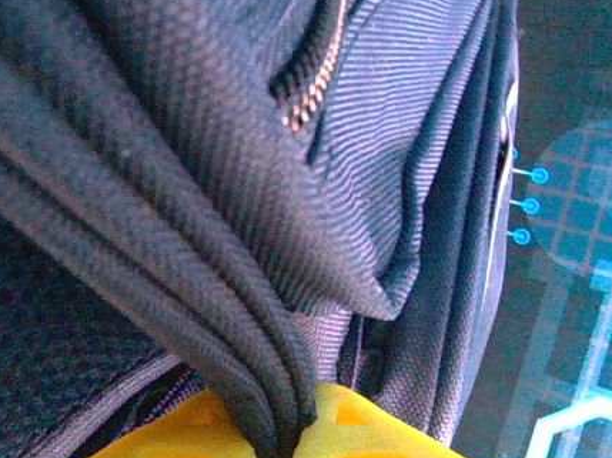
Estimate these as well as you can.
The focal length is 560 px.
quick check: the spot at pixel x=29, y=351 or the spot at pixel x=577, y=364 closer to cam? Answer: The spot at pixel x=29, y=351
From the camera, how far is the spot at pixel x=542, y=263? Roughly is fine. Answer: 26 inches
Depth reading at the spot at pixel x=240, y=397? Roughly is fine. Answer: 3 inches
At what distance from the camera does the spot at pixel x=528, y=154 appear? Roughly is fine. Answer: 26 inches
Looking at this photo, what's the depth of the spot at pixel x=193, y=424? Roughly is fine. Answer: 3 inches
